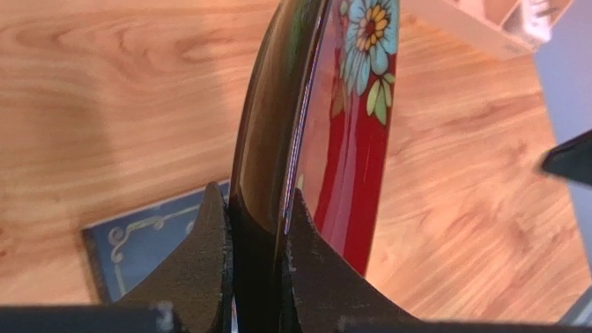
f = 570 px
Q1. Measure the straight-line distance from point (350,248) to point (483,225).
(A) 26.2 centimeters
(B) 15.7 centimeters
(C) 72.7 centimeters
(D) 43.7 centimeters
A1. (D) 43.7 centimeters

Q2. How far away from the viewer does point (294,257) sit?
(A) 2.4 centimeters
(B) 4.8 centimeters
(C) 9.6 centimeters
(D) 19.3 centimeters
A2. (C) 9.6 centimeters

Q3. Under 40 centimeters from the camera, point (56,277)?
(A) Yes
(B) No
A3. (A) Yes

